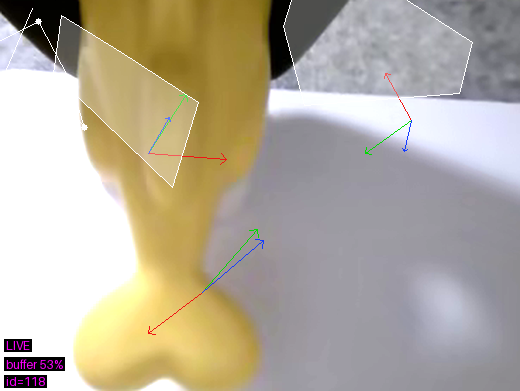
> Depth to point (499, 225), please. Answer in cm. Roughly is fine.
18 centimetres
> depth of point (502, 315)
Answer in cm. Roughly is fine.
16 centimetres
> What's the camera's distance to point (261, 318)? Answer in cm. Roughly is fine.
15 centimetres
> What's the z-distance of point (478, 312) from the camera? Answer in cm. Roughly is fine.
16 centimetres
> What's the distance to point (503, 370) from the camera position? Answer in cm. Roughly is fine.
15 centimetres
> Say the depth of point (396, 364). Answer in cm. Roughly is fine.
15 centimetres
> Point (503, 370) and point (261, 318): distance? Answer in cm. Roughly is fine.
7 centimetres
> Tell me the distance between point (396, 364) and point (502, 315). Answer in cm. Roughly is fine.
4 centimetres
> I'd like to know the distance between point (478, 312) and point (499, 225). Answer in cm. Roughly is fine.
3 centimetres
